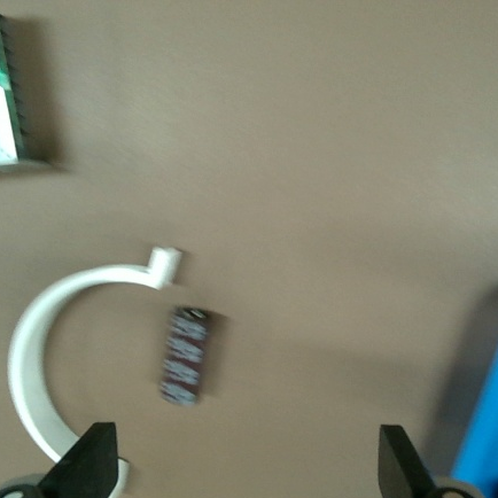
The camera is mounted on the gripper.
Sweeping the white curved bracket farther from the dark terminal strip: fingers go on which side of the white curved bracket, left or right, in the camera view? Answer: right
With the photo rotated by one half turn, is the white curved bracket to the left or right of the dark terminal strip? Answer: right
